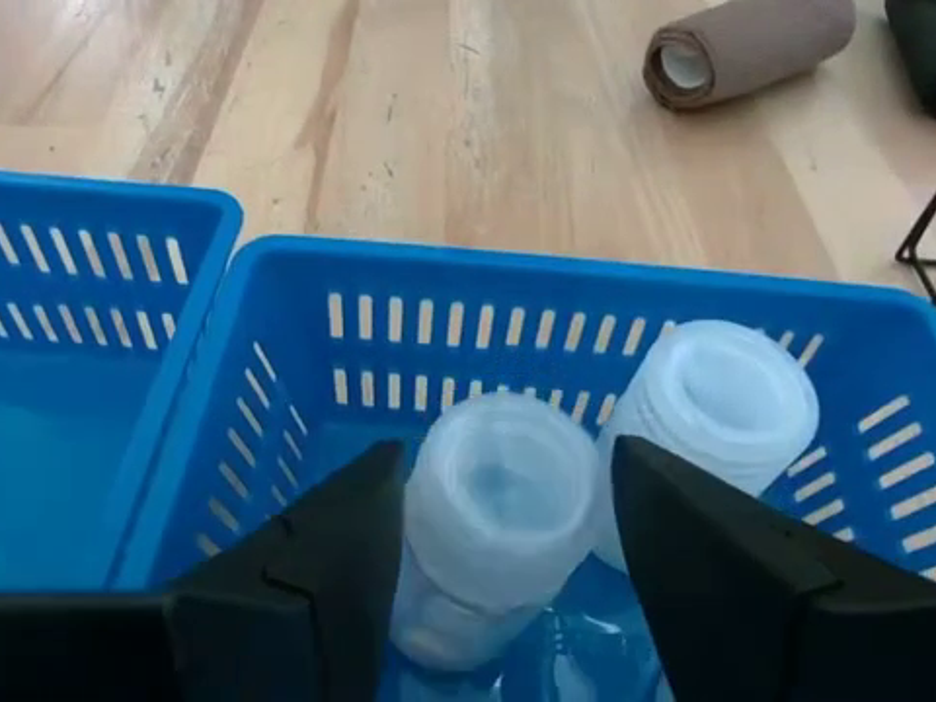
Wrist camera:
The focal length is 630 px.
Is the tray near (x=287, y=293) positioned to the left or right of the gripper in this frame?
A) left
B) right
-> A
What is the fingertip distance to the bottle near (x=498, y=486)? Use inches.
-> 0.2 inches
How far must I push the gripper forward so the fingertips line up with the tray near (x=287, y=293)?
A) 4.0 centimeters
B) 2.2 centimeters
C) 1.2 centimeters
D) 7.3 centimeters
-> A
